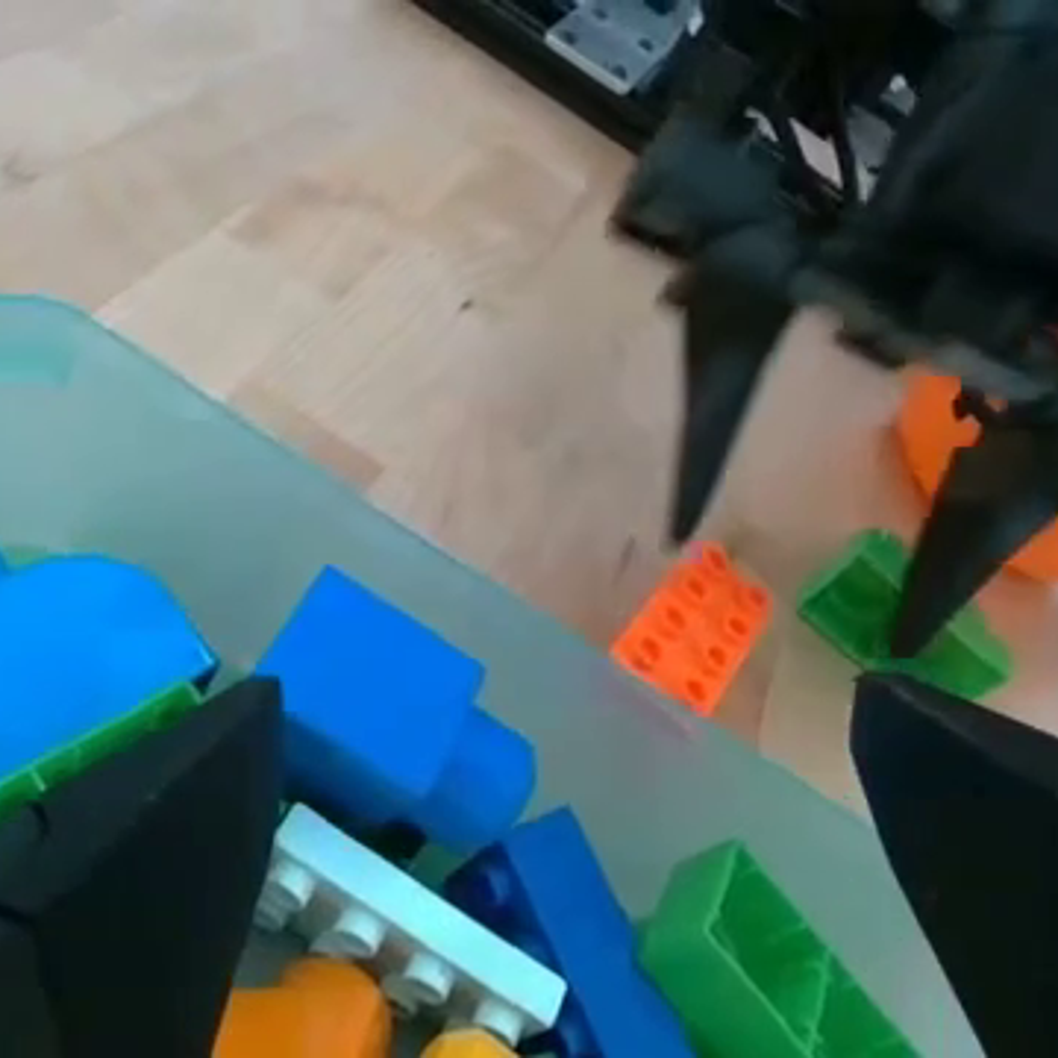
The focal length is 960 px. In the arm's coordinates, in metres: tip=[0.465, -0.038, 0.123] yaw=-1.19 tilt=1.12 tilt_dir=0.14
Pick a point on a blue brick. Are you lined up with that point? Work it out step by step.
Blue brick: pixel (398, 753)
Where the gripper would land, going straight down: (297, 951)
Error right in the image ≈ 0.006 m
Error up in the image ≈ 0.028 m
Image right, in the arm's axes = (cos(yaw), sin(yaw)) = (cos(-1.19), sin(-1.19)) = (0.372, -0.928)
Image up, in the arm's axes = (-sin(yaw), cos(yaw)) = (0.928, 0.372)
Move = error right × image right + error up × image up = 0.006 × (0.372, -0.928) + 0.028 × (0.928, 0.372) = (0.028, 0.005) m
Target = tip + move = (0.465, -0.038) + (0.028, 0.005) = (0.493, -0.033) m
Distance to move = √(0.028² + 0.005²) = 0.028 m
Lined up (within 0.02 m)? 0.028 ≥ 0.02, so no
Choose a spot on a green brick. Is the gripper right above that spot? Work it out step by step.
Green brick: pixel (850, 598)
Where the gripper would land, going straight down: (297, 951)
Error right in the image ≈ 0.176 m
Error up in the image ≈ 0.140 m
Image right, in the arm's axes = (cos(yaw), sin(yaw)) = (cos(-1.19), sin(-1.19)) = (0.372, -0.928)
Image up, in the arm's axes = (-sin(yaw), cos(yaw)) = (0.928, 0.372)
Move = error right × image right + error up × image up = 0.176 × (0.372, -0.928) + 0.140 × (0.928, 0.372) = (0.195, -0.111) m
Target = tip + move = (0.465, -0.038) + (0.195, -0.111) = (0.660, -0.149) m
Distance to move = √(0.195² + (-0.111)²) = 0.224 m
Lined up (within 0.02 m)? 0.224 ≥ 0.02, so no
